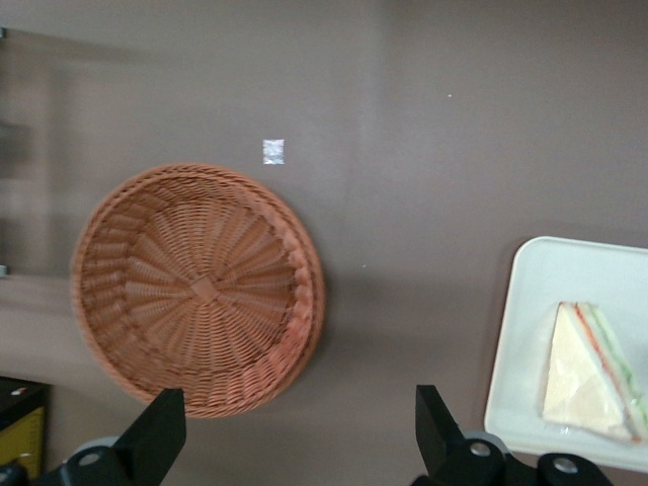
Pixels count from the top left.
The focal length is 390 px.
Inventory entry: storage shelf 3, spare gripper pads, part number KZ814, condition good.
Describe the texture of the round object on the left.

It has a woven texture, with strands radiating out from the center.

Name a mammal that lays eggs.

The platypus is a mammal that lays eggs.

Relative to where the hand is now, is the foil scrap at (273, 151) left or right? Tell me briefly.

Left, I think.

my fingertips and the cream tray at (527, 334), less than 30 in apart?

yes

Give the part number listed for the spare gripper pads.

The part number listed is KZ814.

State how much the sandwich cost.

Can't tell from the photo.

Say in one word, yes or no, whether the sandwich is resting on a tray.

Yes

